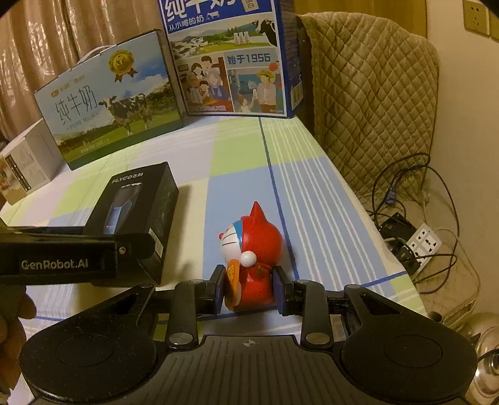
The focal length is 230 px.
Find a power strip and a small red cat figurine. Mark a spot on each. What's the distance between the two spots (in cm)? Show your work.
Power strip: pixel (423, 244), depth ≈ 42.3 cm
Small red cat figurine: pixel (252, 242), depth ≈ 13.6 cm
Gap in the image plane ≈ 40.2 cm
Depth gap = 42.3 - 13.6 = 28.7 cm
Total distance = √(gap in the image plane² + depth gap²) = √(40.2² + 28.7²) = 49.4 cm
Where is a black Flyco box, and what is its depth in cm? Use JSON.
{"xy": [137, 201], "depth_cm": 19.6}
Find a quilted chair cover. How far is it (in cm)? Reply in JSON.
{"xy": [375, 72], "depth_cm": 38.8}
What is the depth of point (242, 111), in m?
0.390
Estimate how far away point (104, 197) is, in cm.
21.2
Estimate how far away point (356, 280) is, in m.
0.162
